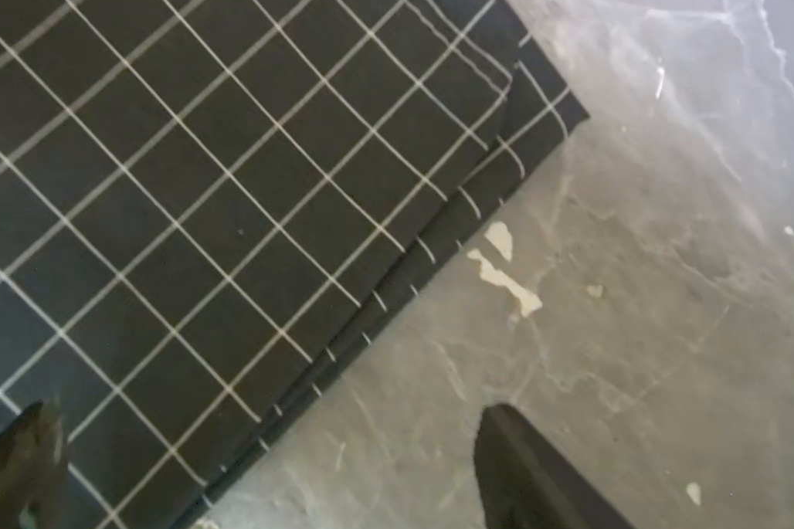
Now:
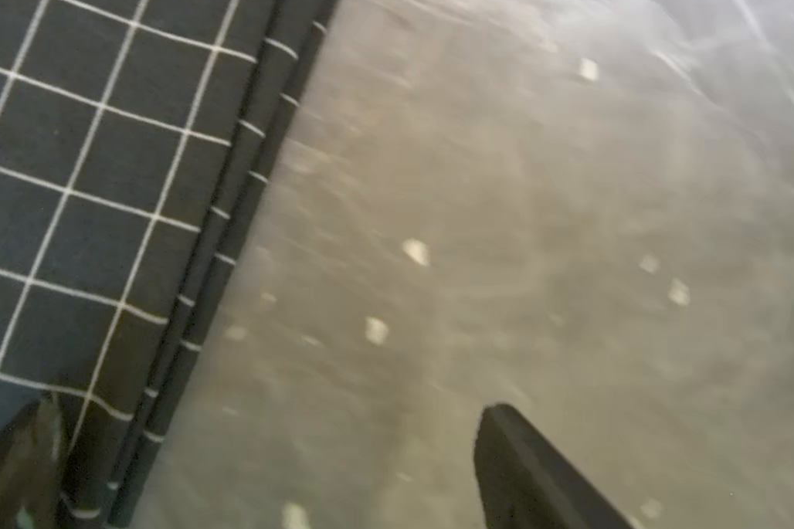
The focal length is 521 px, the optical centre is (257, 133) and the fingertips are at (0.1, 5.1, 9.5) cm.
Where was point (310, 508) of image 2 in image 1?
out of view
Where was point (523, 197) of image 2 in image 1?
[777, 459]
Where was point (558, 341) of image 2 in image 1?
out of view
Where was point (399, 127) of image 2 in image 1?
[688, 384]
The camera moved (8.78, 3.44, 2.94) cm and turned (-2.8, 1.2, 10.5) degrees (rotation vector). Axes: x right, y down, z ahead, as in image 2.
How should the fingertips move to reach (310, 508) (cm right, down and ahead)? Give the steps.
Match in image 1: out of view, so can't triangulate
Depth by eye ≈ 9.9 cm
Right of the camera ≈ 1.0 cm
Down from the camera ≈ 6.7 cm
Offset = (right, down, depth) − fingertips = (1.0, 6.7, 9.9) − (0.1, 5.1, 9.5) = (0.9, 1.6, 0.4) cm
Between the fingers? maybe
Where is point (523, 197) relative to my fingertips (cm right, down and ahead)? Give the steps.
Match in image 1: (777, 459)
Lens distortion: small
Without the rotation = (777, 459) rotated by (2.8, -1.2, -10.5) degrees = (789, 325)
Parallax in x = 789 − 523 = 266 px
Pixels from centre = 789 − 257 = 532 px
Depth = (focal length × move right − pixels from centre × move ahead) / parallax = (521 × 8.78 − 532 × 2.94) / 266 = (4574.38 − 1564.08) / 266 = 3010.3 / 266 = 11.3 cm
Right of the camera = (x − centre x) × depth / focal length = (523 − 257) × 11.3 / 521 = 5.8 cm
Down from the camera = (y − centre y) × depth / focal length = (197 − 133) × 11.3 / 521 = 1.4 cm
Offset = (right, down, depth) − fingertips = (5.8, 1.4, 11.3) − (0.1, 5.1, 9.5) = (5.7, -3.7, 1.8) cm
Between the fingers? no
